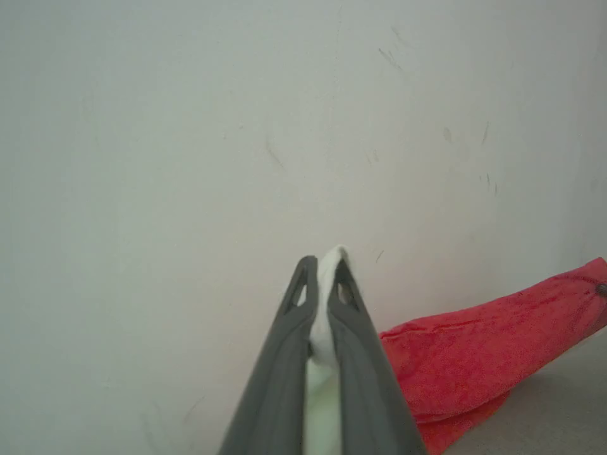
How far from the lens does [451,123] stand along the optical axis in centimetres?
31.7

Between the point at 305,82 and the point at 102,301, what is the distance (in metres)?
0.236

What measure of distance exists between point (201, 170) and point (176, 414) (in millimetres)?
223

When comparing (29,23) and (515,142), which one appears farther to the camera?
(515,142)

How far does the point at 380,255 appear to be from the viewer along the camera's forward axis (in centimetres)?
32.5

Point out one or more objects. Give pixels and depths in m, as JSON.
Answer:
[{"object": "pale wall", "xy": [118, 158], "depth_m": 0.231}, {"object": "garment", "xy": [485, 341], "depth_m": 0.258}]

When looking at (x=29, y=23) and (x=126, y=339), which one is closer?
(x=29, y=23)

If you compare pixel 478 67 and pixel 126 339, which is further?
pixel 478 67

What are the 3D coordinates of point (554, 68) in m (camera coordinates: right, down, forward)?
(0.316, -0.201, 0.353)

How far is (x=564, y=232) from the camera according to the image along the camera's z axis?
42.8cm

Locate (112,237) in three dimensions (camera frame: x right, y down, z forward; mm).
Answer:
(-141, 7, 243)

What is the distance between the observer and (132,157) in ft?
0.767

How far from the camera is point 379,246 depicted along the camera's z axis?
0.322 meters

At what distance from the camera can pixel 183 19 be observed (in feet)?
0.730

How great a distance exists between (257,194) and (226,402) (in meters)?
0.202

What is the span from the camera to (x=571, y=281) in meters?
0.268

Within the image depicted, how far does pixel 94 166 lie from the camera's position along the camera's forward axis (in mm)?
228
